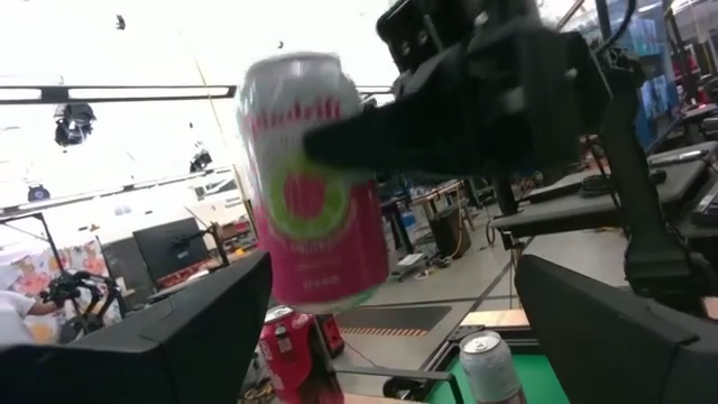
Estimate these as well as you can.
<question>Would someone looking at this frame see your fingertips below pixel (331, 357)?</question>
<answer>no</answer>
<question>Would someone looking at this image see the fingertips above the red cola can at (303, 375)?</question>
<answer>yes</answer>
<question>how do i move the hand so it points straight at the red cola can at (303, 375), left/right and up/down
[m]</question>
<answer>0.070 m left / 0.230 m down</answer>
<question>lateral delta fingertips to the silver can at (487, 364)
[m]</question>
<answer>0.145 m right</answer>
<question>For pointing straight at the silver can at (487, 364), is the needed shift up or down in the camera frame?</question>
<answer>down</answer>
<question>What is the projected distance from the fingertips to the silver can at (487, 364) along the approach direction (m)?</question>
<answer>0.261 m</answer>
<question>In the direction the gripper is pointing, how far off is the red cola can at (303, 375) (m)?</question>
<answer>0.187 m</answer>
